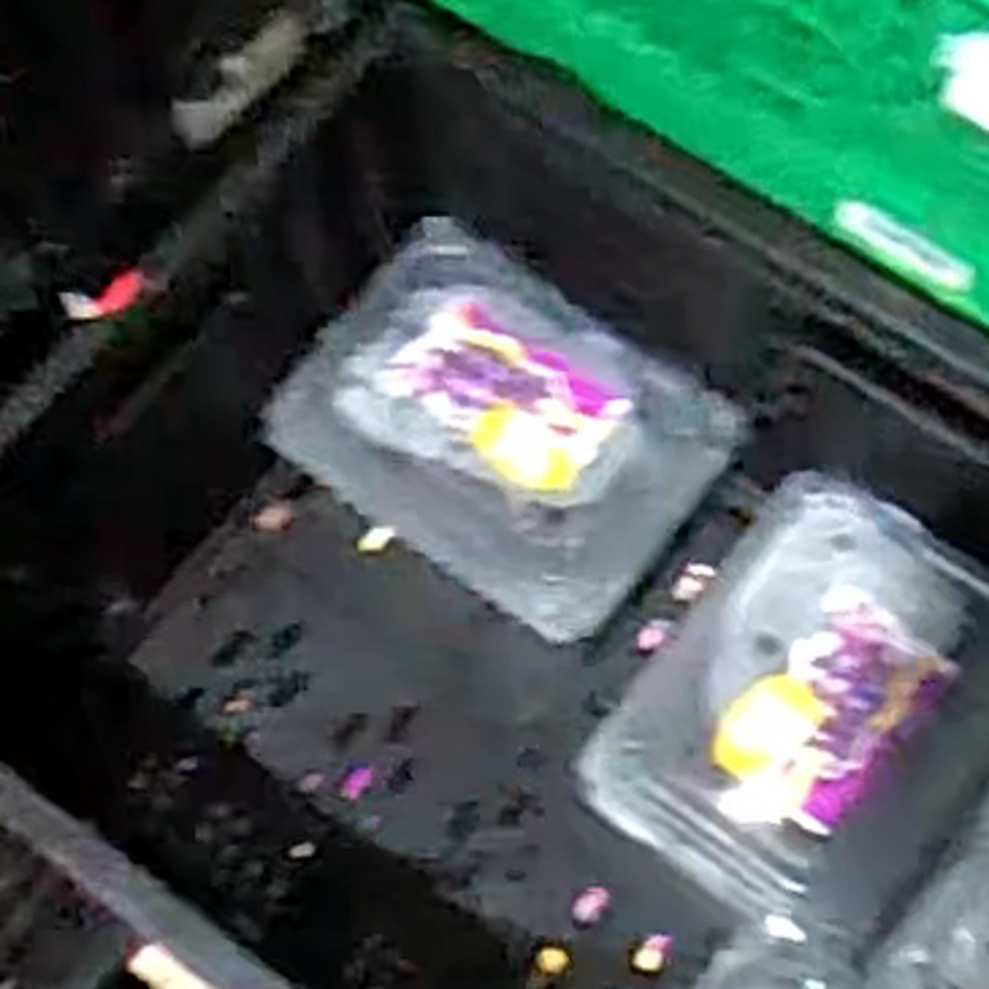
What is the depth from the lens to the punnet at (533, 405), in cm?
85.1
